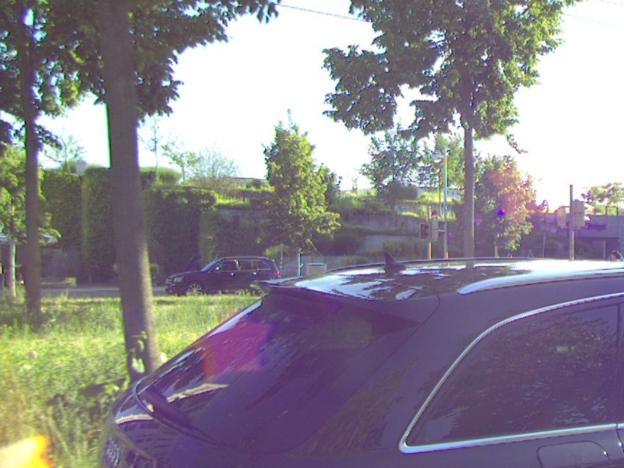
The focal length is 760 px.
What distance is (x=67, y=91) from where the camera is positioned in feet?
58.9

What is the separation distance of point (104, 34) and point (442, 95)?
52.2 ft

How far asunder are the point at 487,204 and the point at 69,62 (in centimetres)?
2209

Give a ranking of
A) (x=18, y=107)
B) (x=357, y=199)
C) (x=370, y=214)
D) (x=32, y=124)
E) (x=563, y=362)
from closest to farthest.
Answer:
(x=563, y=362), (x=32, y=124), (x=18, y=107), (x=370, y=214), (x=357, y=199)

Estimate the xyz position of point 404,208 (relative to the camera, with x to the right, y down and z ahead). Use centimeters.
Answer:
(722, -189, 5834)

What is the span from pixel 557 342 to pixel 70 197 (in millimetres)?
51601

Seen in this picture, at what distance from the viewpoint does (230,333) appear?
6.01ft

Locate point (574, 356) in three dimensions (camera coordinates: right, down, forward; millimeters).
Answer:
(754, 339, 2100)

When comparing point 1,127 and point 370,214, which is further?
point 370,214

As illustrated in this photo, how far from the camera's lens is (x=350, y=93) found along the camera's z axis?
754 inches

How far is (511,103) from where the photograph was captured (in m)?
20.9

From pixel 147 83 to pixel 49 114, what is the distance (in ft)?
10.6

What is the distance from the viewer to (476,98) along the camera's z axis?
19740 millimetres

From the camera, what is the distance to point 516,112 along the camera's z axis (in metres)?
20.8

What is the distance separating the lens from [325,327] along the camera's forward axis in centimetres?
192

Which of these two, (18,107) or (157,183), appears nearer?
(18,107)

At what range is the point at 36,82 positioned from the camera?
57.0 ft

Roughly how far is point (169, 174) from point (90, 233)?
24.0ft

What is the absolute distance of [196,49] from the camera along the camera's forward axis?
5321mm

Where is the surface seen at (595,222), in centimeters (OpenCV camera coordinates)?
(2687, -106, 6915)

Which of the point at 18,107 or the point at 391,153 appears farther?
the point at 391,153

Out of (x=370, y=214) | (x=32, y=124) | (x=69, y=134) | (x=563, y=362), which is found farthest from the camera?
(x=69, y=134)

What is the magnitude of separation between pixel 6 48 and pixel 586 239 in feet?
205
